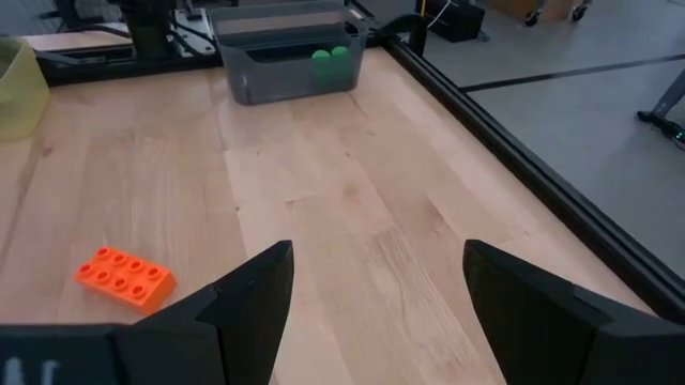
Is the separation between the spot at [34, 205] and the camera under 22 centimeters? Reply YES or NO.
NO
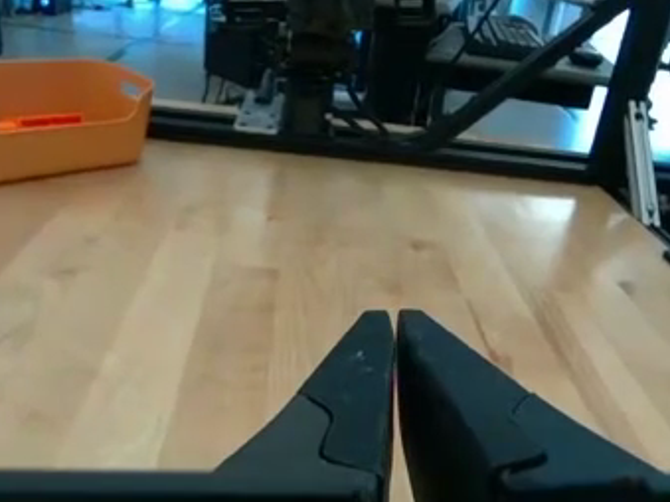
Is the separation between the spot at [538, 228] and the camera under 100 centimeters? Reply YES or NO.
YES
